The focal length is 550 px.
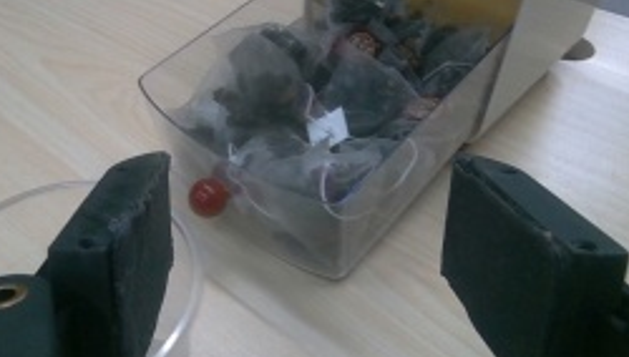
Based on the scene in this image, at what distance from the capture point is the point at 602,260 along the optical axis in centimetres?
7.2

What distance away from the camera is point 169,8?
42.6cm

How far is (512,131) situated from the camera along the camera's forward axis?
0.340m

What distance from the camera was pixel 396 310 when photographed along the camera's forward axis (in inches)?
9.51

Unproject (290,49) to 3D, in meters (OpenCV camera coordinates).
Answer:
(-0.013, -0.066, 0.278)

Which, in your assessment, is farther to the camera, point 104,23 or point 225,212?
point 104,23

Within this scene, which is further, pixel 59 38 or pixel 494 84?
pixel 59 38

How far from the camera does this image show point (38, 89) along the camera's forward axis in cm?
33.7

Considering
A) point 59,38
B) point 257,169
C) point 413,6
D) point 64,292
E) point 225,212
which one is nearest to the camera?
point 64,292

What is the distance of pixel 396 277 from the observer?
25.4cm

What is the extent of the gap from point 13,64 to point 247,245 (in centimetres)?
22.8

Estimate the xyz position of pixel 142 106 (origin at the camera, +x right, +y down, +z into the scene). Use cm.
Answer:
(-10.8, -4.5, 33.1)

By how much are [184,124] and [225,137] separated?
0.022m

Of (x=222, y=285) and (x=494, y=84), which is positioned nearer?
(x=222, y=285)

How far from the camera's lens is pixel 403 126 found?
0.857ft

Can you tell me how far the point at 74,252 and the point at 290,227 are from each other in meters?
0.164

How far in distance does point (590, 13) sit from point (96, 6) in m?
0.358

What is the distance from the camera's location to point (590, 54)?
0.414m

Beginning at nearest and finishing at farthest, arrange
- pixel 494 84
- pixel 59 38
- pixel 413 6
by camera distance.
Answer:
pixel 494 84, pixel 413 6, pixel 59 38

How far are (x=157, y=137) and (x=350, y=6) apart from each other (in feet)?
0.431

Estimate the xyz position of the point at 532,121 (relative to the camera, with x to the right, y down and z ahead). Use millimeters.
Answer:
(132, -35, 348)

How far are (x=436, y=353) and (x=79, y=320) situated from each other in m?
0.186

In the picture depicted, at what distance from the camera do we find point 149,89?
0.815 feet
